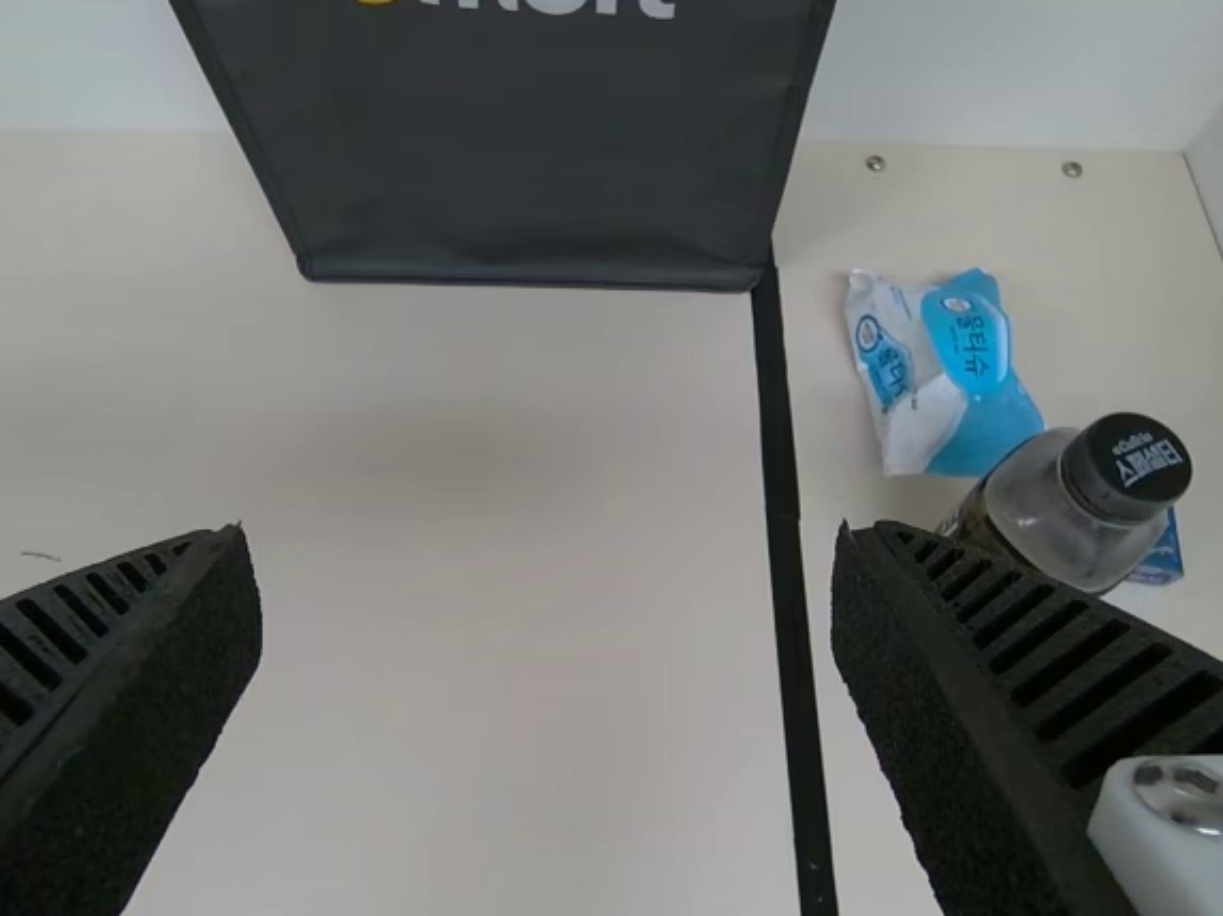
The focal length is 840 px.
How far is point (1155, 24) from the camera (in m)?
0.517
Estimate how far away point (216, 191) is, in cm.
56.1
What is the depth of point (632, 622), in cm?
44.4
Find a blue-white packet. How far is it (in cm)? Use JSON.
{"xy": [953, 408], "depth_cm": 44.6}
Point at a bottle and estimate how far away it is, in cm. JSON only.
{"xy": [1076, 504], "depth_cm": 31.6}
